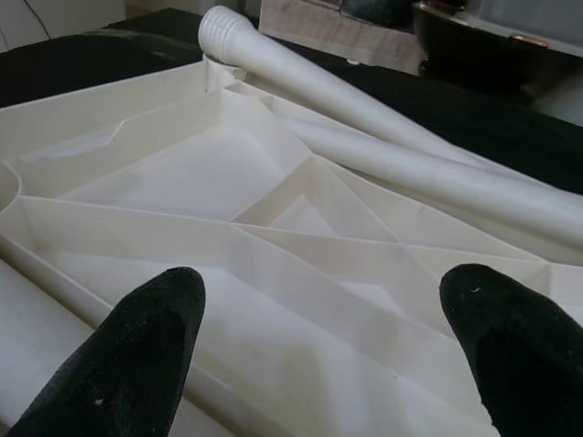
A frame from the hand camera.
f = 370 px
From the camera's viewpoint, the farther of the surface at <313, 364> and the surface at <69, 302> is the surface at <313, 364>.
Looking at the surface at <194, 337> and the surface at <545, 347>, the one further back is the surface at <194, 337>.
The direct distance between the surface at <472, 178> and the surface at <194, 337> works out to 20 centimetres.
